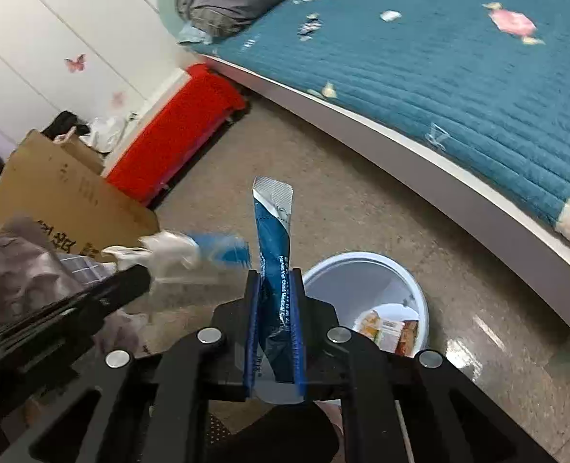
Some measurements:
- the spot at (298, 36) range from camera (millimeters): 624
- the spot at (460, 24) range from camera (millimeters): 329
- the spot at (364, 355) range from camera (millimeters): 71
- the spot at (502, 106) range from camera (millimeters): 240
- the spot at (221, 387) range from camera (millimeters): 66
